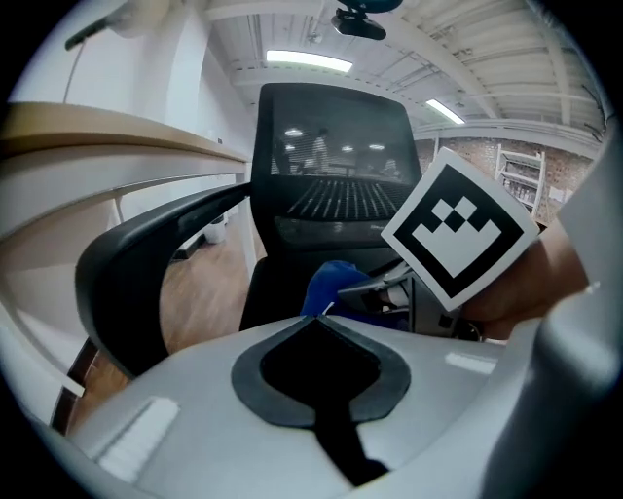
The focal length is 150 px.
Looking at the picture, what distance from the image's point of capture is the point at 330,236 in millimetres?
431

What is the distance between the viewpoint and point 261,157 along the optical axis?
0.303 m

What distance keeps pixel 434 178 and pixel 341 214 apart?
1.112 feet

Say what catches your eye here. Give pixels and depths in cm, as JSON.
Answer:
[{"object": "cloth", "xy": [335, 284], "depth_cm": 19.2}]

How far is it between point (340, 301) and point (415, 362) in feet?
0.437

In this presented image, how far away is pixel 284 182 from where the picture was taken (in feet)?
1.072

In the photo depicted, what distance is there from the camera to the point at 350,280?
0.186 metres

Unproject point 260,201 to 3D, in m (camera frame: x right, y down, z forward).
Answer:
(-0.120, -0.102, 0.316)

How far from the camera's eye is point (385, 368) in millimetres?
46

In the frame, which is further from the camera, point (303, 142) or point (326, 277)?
point (303, 142)

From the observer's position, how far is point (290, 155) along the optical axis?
324mm

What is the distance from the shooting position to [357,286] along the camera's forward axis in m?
0.149

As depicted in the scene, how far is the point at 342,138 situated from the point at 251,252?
2.411 ft

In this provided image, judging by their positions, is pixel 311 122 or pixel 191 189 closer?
pixel 311 122

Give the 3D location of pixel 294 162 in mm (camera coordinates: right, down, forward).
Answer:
(-45, -204, 328)

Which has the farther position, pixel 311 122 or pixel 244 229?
pixel 244 229

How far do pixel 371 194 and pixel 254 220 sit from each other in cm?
31.7

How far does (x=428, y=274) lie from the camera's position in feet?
0.226
